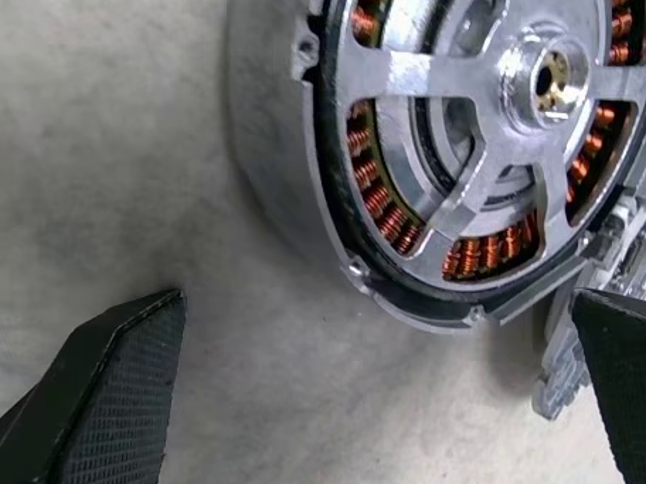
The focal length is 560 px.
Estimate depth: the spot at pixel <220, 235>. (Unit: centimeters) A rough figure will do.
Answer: 9
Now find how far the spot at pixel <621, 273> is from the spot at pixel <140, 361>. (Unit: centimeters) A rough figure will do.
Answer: 14
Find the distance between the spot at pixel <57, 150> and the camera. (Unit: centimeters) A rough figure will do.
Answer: 8
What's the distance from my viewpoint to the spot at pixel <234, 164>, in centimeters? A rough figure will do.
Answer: 9
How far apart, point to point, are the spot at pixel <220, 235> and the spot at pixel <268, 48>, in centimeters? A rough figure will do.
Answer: 4
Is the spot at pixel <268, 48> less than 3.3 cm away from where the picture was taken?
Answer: No.
